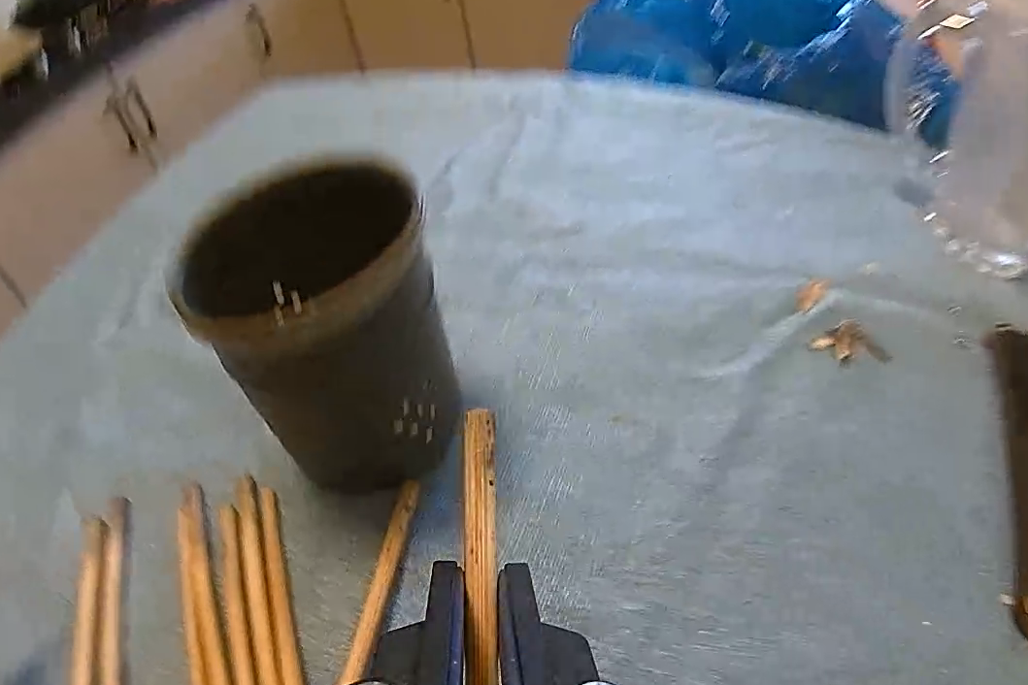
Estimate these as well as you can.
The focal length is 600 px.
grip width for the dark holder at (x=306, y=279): 7 cm
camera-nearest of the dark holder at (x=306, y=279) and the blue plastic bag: the dark holder
